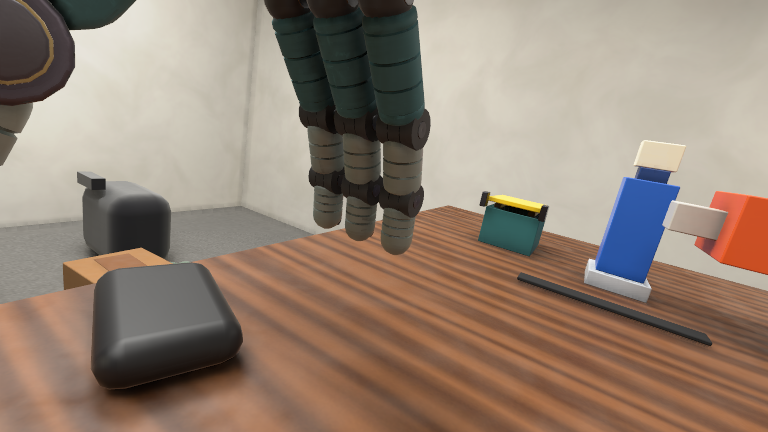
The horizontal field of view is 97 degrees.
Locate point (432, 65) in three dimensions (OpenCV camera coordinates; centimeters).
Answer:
(32.5, -100.9, 227.8)

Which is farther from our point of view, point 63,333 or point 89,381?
point 63,333

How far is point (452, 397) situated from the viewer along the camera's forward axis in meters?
0.26

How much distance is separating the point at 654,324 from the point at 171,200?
3257 mm

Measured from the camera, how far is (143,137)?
8.453 ft

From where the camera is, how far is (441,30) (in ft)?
7.29

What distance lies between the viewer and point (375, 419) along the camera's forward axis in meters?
0.23

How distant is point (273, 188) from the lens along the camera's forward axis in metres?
3.20

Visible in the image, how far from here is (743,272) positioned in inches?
63.09

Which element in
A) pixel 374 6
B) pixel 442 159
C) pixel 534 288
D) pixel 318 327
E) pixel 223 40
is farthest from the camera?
pixel 223 40

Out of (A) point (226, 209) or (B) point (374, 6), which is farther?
(A) point (226, 209)

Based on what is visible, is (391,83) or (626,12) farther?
(626,12)

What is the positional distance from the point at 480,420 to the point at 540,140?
6.645 ft

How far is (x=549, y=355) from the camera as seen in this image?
346 millimetres

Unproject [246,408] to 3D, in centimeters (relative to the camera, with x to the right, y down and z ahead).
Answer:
(-8.9, 12.5, 22.0)

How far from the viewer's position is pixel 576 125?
1.89m

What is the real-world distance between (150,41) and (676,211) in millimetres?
3142

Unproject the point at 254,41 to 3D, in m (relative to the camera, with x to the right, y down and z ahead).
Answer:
(-1.191, -1.605, 3.127)

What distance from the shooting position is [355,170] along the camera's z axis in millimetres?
258

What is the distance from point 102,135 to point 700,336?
10.273ft

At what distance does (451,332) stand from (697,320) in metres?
0.44

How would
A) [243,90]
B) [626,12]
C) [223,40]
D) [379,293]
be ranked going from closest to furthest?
[379,293]
[626,12]
[223,40]
[243,90]

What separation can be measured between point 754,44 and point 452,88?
1.40m
